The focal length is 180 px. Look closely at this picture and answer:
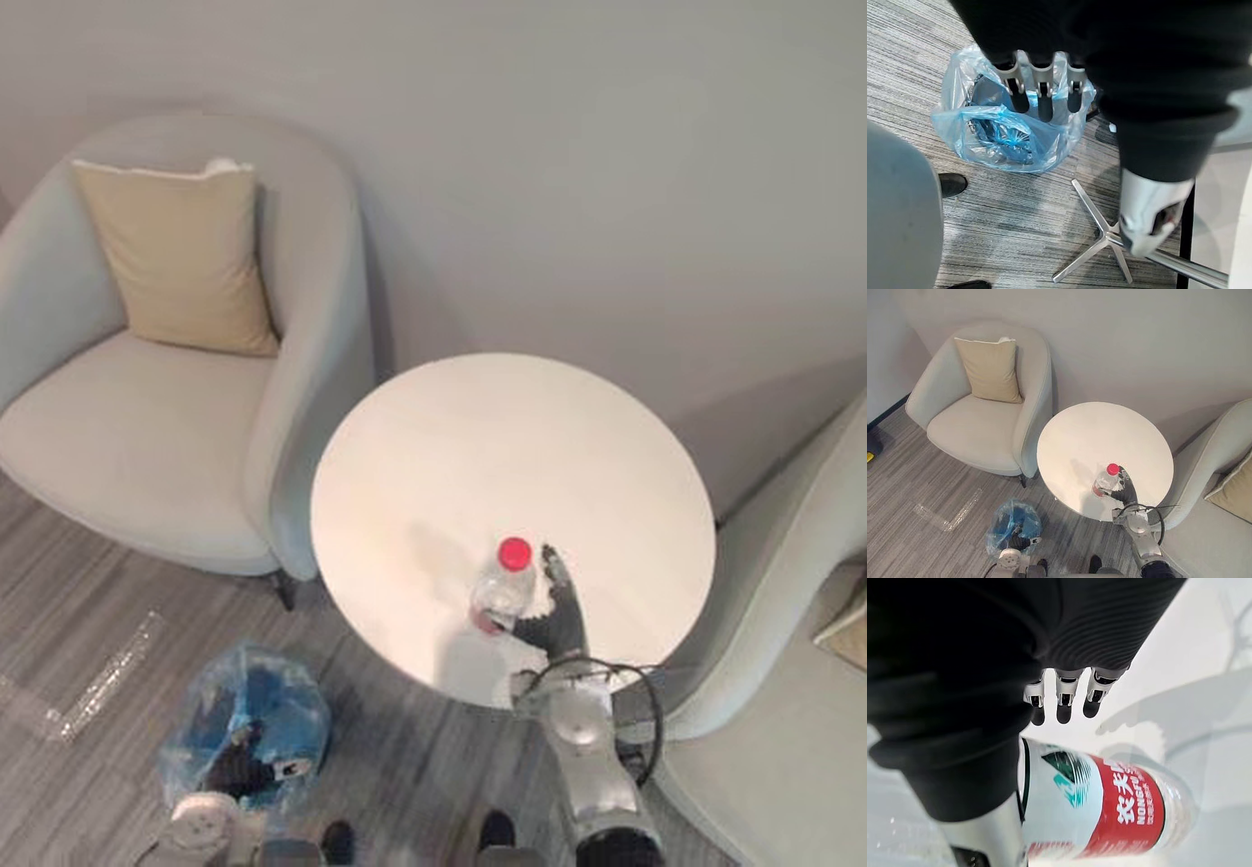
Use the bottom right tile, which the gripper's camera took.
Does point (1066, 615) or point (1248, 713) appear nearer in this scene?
point (1066, 615)

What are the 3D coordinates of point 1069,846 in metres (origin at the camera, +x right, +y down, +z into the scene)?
(0.009, 0.065, 0.104)

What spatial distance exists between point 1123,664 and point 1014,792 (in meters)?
0.074

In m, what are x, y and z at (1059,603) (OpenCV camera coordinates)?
(0.001, -0.033, 0.047)

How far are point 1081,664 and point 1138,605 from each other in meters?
0.031

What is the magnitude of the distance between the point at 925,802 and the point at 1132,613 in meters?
0.088

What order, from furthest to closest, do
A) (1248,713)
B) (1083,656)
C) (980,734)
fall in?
(1248,713), (1083,656), (980,734)

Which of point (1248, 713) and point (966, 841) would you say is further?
point (1248, 713)

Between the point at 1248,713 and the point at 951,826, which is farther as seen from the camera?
the point at 1248,713

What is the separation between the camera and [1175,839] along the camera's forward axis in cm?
15.5

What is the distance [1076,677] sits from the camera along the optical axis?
119mm

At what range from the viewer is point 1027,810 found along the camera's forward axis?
9.2cm

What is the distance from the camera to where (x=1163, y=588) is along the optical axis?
0.158 feet

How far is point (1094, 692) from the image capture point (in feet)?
0.422

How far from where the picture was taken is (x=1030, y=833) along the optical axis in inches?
3.70

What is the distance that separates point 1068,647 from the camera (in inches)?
2.60

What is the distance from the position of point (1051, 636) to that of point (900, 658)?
40 millimetres

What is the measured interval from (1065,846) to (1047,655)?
3.93 inches

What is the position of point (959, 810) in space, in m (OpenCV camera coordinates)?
(-0.031, 0.026, 0.061)

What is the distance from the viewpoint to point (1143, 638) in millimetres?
69

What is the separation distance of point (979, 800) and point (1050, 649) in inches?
2.28

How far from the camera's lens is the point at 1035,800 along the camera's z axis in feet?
0.307

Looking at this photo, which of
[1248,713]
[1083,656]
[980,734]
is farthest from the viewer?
[1248,713]
